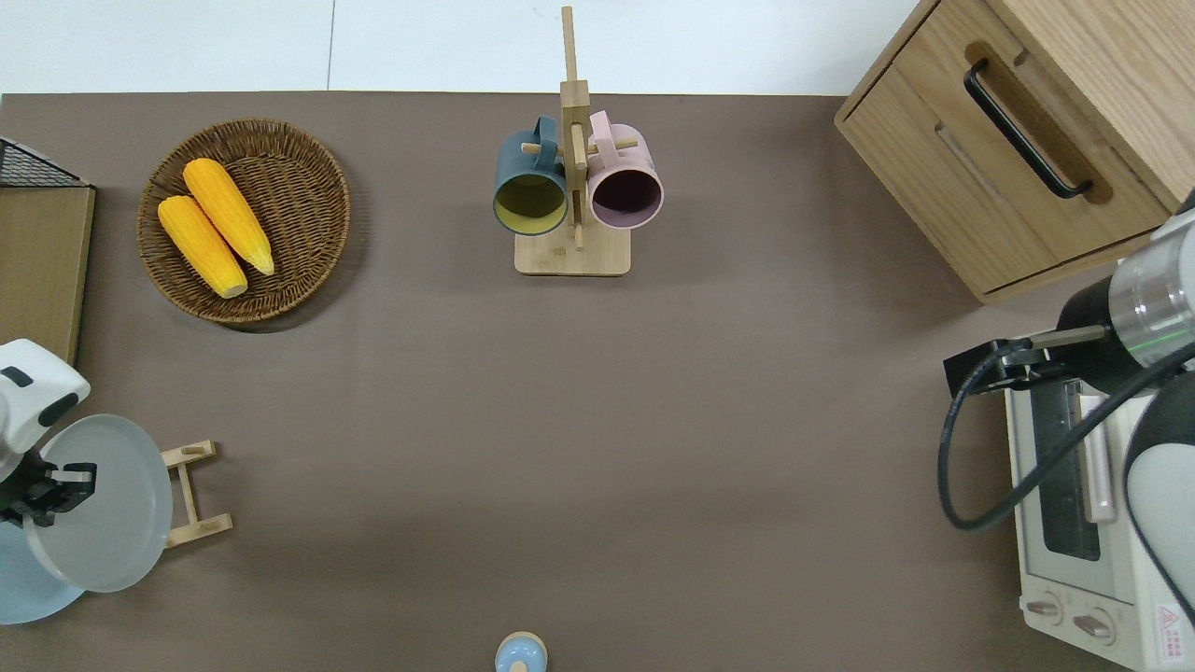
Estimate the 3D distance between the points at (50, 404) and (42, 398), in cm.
0.7
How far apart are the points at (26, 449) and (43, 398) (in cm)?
3.9
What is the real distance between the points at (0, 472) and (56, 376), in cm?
7.6
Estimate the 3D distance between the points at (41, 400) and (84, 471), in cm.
11.9
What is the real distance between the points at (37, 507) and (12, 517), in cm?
4.7
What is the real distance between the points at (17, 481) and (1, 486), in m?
0.013
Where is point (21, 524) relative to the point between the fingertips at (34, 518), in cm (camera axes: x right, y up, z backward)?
-0.2, -0.2, 1.2
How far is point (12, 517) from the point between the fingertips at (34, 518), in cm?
3.2
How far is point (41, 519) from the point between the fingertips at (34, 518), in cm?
3.3
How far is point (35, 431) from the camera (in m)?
0.482
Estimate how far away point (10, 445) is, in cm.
46.2
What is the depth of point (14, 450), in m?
0.468
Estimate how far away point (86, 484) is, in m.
0.566
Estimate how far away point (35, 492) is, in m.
0.545
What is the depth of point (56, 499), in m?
0.587
